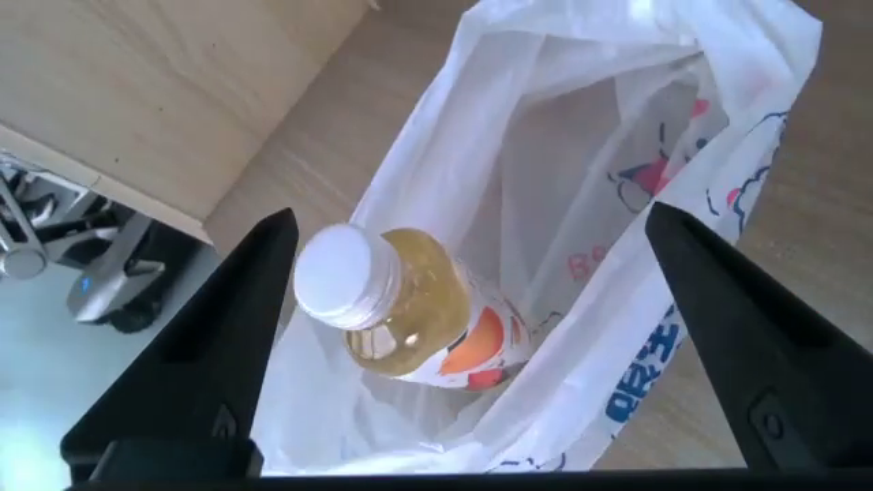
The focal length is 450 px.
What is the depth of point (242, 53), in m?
0.446
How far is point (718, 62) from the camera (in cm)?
21.9
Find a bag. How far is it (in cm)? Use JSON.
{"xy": [604, 104], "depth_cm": 32.1}
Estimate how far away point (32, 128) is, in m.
0.370
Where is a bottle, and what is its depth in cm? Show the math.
Position in the image: (438, 333)
Opposite edges: (364, 367), (452, 258)
Size in the image = √((452 − 364)² + (367 − 258)²) = 140 px
True size ≈ 5.9 cm
Depth = focal length × true size / size in the image = 450 × 5.9 / 140 = 19.0 cm
